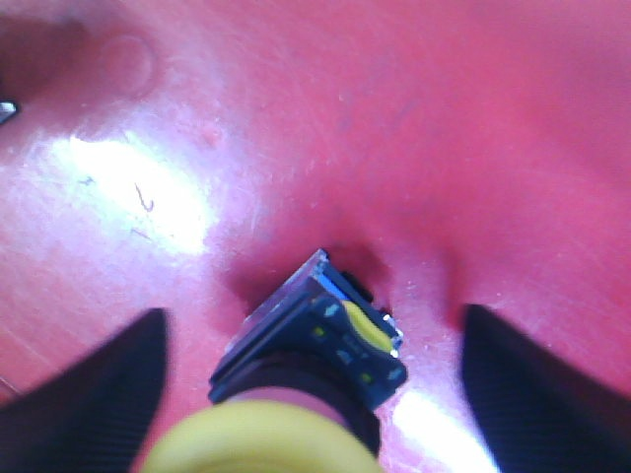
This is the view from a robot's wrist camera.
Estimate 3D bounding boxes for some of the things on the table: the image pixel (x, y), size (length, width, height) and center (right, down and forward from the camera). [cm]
1. black metal part: [307, 315]; [4.0, 2.4, 4.1]; [0.0, 1.9, 12.1] cm

